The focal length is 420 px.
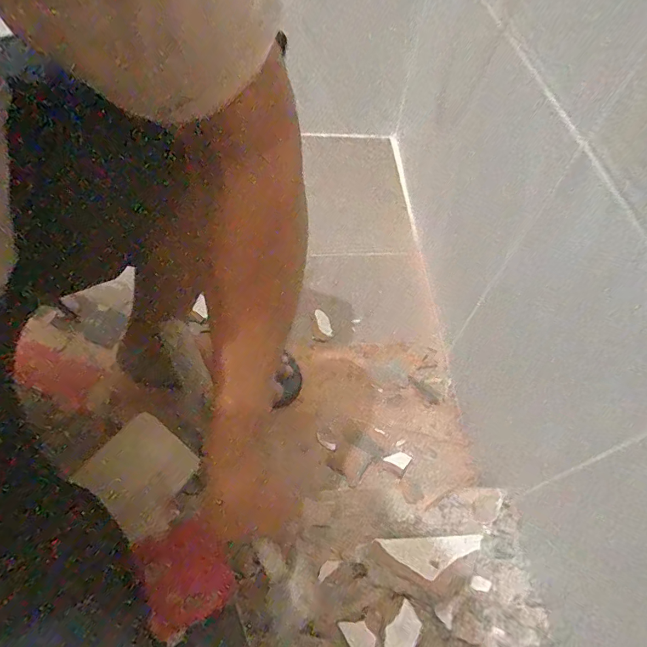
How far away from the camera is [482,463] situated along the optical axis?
623 millimetres

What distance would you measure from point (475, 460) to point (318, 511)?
27.0cm

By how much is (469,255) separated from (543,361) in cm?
22.1

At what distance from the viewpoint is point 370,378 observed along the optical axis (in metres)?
0.692

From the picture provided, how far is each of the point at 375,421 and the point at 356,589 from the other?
0.244 meters

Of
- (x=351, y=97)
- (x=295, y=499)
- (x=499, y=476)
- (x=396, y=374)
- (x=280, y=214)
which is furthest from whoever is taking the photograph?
(x=351, y=97)

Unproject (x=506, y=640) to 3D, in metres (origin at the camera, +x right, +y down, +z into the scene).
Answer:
(0.192, 0.332, 0.436)

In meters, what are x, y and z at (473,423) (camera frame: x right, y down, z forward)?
(0.238, 0.159, 0.659)

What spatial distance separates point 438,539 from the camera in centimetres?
46.3

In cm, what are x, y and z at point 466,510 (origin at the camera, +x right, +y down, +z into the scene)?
(17.5, 22.9, 50.9)

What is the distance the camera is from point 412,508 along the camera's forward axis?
0.508m

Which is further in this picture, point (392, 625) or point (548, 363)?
point (548, 363)

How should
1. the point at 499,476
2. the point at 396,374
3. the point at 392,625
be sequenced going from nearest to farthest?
1. the point at 392,625
2. the point at 499,476
3. the point at 396,374

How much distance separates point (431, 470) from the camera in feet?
2.004

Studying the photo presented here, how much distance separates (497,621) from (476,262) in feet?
1.684

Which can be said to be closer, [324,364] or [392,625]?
[392,625]

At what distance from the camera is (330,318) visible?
0.768 m

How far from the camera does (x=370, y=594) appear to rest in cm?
44.4

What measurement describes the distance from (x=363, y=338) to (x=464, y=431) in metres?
0.224

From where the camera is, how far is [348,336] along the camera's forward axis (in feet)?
2.454

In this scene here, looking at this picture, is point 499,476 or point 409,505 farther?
point 499,476

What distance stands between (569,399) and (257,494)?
45.7 centimetres

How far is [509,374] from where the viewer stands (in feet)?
2.174
